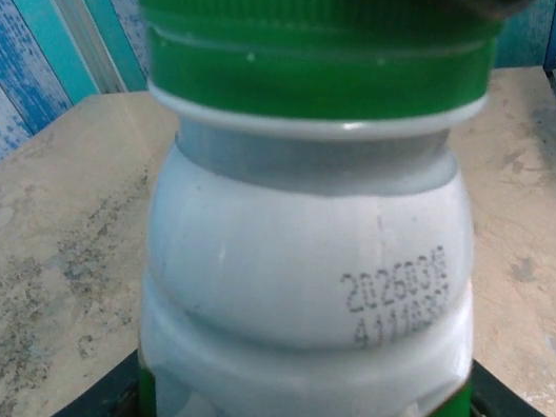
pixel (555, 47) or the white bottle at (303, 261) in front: The white bottle at (303, 261)
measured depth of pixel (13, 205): 0.485 m
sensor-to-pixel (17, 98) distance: 0.631 m
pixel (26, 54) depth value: 0.642 m
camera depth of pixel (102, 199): 0.455 m
